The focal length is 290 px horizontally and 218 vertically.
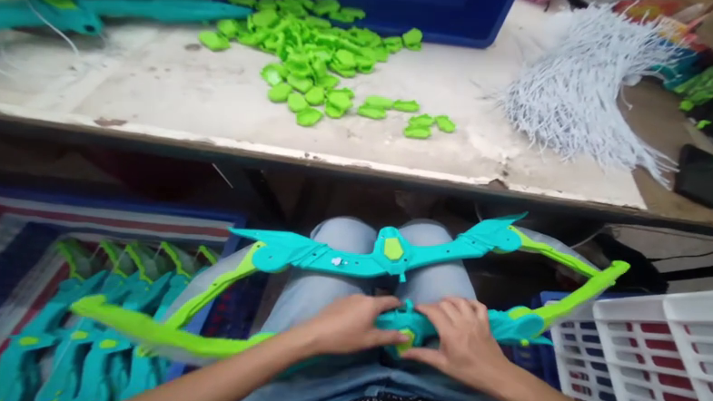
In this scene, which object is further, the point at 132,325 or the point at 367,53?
the point at 367,53

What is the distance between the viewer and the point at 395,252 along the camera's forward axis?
378 mm

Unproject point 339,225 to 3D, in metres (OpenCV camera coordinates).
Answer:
(-0.025, 0.053, 0.452)

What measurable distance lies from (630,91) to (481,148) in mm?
433

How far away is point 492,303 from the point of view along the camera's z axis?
1.229m

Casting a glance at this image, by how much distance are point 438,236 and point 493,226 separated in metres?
0.084

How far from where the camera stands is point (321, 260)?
381 mm

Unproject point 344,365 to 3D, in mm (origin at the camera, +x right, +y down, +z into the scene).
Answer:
(-16, 265, 333)

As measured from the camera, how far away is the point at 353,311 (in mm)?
290

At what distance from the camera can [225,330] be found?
0.679 m

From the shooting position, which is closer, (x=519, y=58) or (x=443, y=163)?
(x=443, y=163)

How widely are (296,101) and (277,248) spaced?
0.259m

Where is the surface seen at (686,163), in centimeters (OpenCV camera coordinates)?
(56.6, -8.9, 42.3)

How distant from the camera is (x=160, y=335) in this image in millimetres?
312

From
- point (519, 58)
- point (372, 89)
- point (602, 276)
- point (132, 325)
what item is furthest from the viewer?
point (519, 58)

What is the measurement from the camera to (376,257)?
378mm

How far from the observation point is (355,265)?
14.73 inches

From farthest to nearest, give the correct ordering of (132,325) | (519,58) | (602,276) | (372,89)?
1. (519,58)
2. (372,89)
3. (602,276)
4. (132,325)

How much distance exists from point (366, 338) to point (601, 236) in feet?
3.192

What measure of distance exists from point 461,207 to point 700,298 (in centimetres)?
48.6

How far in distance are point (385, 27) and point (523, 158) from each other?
39.3cm

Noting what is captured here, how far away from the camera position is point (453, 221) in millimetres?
764

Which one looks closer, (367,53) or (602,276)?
(602,276)
